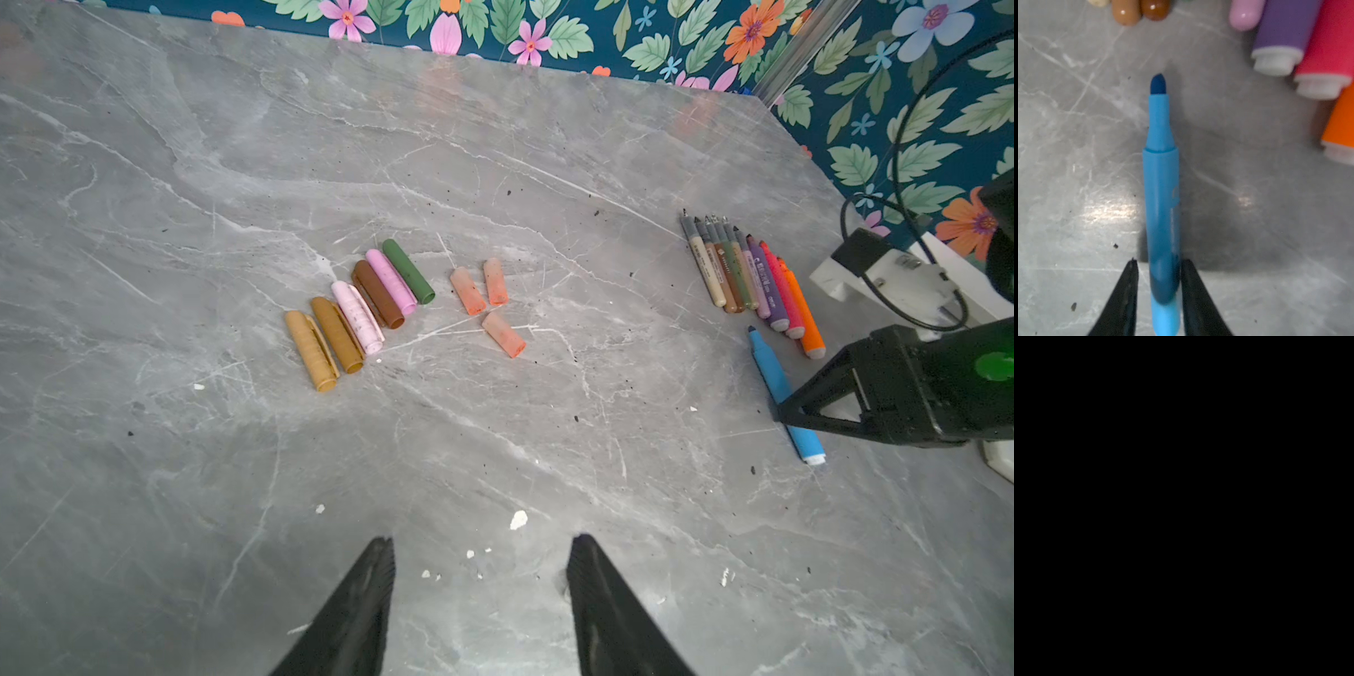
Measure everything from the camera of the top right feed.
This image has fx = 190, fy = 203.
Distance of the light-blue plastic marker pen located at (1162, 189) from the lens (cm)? 7.5 centimeters
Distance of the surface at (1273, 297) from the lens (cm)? 11.0 centimeters
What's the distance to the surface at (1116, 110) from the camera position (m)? 0.078 meters
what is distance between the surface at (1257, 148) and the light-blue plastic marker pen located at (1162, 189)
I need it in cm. 4.3 centimeters
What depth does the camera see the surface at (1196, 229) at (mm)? 97 millimeters
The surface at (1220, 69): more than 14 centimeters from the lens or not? No
